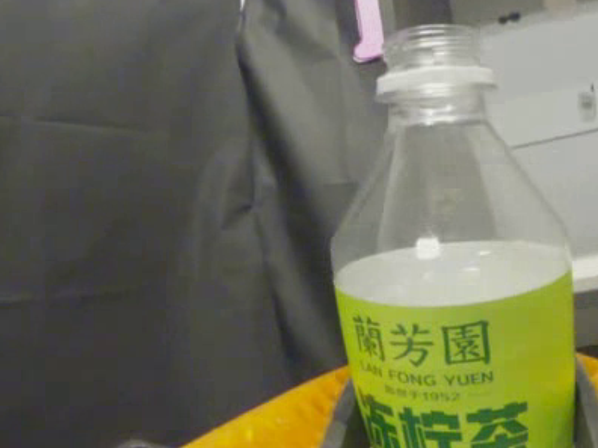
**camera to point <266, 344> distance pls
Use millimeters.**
Around 1244 mm.

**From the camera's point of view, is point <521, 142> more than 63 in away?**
No.

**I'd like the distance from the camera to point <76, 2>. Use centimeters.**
About 99.1 cm from the camera.

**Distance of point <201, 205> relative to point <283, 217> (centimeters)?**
Approximately 21.8 cm.

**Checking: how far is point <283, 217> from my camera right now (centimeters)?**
Around 128.1 cm.

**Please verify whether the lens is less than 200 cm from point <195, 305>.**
Yes.

